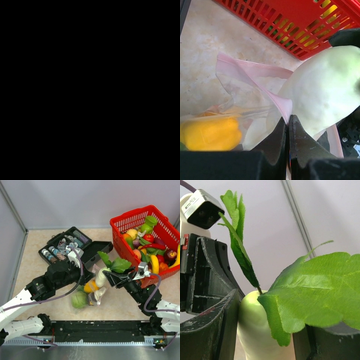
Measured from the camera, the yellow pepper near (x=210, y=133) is 284 mm away.
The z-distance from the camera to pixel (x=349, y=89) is 131 mm.
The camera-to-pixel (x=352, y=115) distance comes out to 533 mm.
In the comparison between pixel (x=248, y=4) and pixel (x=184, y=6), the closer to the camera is pixel (x=184, y=6).
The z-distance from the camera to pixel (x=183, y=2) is 270 mm.
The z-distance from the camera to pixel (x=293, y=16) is 396 mm.
